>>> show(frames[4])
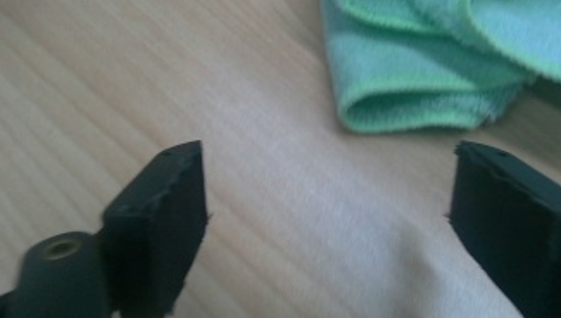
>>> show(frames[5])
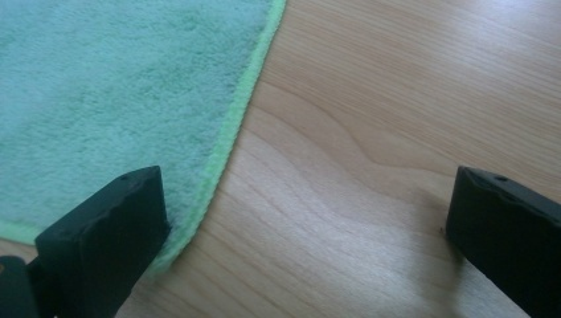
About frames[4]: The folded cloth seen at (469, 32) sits 12.7 cm from the camera.
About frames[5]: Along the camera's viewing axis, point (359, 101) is 12.1 cm out.
